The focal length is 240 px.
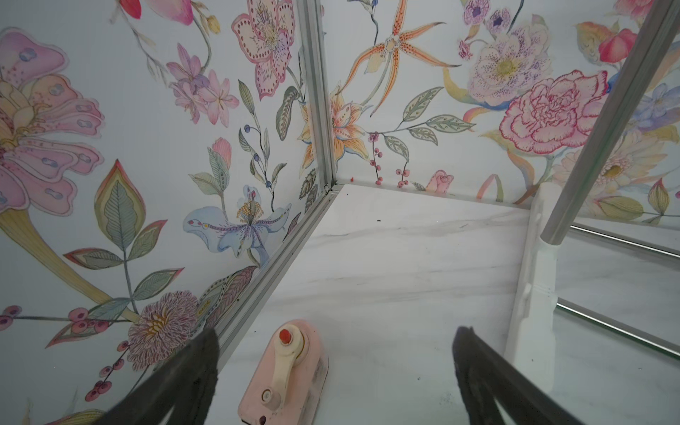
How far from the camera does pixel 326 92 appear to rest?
529mm

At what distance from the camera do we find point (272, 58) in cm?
40.7

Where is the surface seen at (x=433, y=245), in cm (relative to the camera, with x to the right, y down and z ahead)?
(16.4, 6.0, 40.3)

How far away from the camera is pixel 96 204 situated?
9.09 inches

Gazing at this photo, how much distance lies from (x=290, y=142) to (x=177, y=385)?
45.9 centimetres

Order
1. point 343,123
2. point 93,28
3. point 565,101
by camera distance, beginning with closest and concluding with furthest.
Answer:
point 93,28, point 565,101, point 343,123

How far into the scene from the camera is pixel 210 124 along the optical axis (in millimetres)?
326

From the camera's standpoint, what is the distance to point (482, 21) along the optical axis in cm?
38.5

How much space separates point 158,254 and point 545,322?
1.444 feet

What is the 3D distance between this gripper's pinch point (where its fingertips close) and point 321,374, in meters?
0.18

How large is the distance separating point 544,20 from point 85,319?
686 mm

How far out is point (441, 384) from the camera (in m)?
0.25

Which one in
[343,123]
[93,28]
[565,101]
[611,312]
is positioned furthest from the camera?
[343,123]

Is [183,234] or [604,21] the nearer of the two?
[183,234]

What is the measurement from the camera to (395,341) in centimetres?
28.8

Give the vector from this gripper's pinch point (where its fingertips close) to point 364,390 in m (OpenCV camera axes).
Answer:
(0.029, 0.132, 0.158)

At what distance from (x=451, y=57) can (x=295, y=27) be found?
29.1cm

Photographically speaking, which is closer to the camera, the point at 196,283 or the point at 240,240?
the point at 196,283

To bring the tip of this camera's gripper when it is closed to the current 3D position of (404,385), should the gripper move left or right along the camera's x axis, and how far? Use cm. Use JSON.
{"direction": "right", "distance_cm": 7.3}

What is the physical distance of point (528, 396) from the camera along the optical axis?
2.43 inches

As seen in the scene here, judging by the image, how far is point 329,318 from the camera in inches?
12.58

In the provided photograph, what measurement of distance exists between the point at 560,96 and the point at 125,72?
605 mm

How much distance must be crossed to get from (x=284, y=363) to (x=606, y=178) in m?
0.60

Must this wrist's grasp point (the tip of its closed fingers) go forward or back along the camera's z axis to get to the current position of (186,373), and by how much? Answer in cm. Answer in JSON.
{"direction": "back", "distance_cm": 1.9}

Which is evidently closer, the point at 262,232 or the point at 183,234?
the point at 183,234

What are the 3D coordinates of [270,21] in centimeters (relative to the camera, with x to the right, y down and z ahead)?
(-10.9, -28.4, 38.8)

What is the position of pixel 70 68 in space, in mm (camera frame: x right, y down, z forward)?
(-224, -110, 200)
